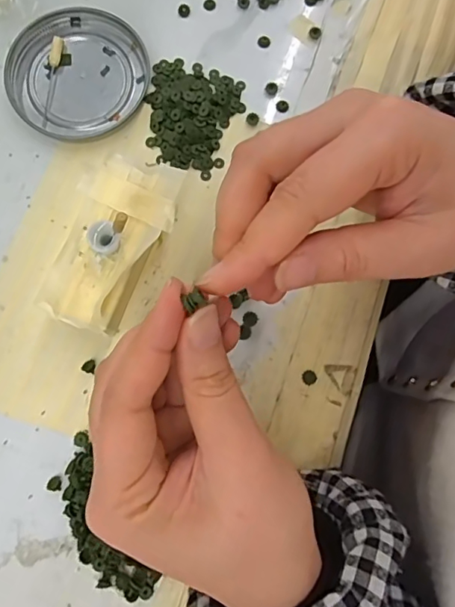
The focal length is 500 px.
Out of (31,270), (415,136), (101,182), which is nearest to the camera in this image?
(415,136)

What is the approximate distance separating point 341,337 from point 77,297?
0.447 feet

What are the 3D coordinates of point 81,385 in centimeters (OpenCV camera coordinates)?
(-7.6, 4.1, 25.4)

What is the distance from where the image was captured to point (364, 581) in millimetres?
185

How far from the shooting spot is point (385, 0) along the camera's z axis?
0.947 ft

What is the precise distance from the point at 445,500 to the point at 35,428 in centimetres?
19.3

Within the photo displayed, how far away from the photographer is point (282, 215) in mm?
161

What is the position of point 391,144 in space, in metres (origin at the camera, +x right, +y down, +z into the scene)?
(0.052, -0.052, 0.161)

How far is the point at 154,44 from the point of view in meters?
0.275

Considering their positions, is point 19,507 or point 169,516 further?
point 19,507

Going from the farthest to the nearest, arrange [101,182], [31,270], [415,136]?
[31,270] > [101,182] > [415,136]

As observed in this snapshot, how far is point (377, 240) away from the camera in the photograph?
0.571ft

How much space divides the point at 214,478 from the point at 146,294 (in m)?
0.114

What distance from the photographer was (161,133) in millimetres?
269

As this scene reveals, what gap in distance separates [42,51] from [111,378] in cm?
20.8

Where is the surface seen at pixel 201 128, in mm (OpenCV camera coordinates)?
(-15, -98, 267)

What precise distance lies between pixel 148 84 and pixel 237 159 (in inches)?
5.33

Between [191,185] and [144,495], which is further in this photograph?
[191,185]

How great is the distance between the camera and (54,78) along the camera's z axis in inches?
10.57

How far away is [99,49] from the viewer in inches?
10.70

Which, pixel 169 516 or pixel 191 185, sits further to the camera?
pixel 191 185

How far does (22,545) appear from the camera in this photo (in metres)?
0.245

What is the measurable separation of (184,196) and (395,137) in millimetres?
133
